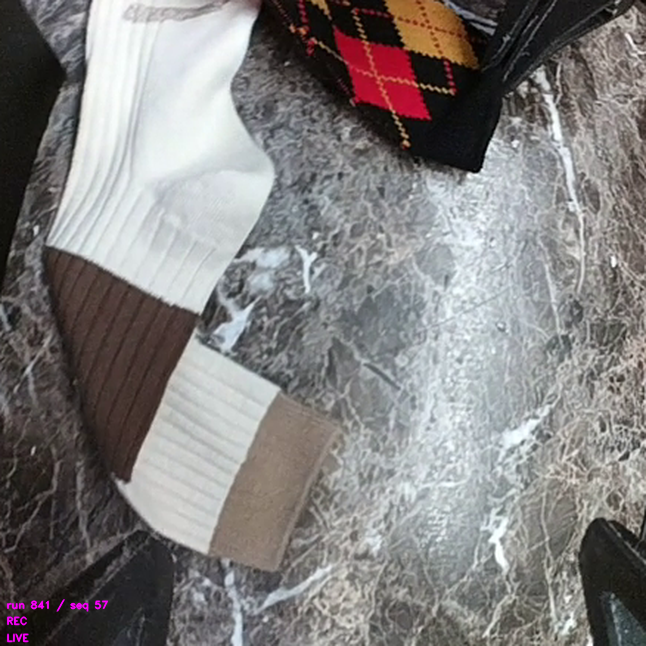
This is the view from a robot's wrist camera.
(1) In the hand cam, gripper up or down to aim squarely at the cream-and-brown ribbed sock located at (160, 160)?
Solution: up
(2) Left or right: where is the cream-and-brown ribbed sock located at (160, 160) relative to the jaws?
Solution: left
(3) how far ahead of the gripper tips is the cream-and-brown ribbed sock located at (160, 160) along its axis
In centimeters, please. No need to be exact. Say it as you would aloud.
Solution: eleven centimetres
